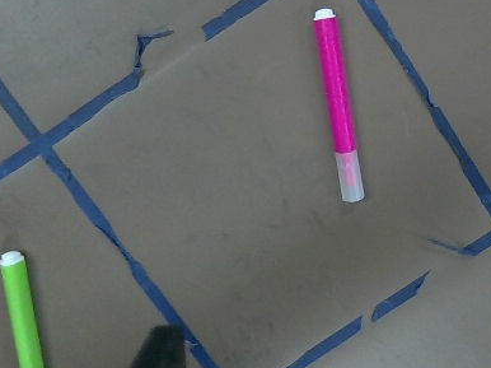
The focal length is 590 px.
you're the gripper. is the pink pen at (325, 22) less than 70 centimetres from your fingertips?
Yes
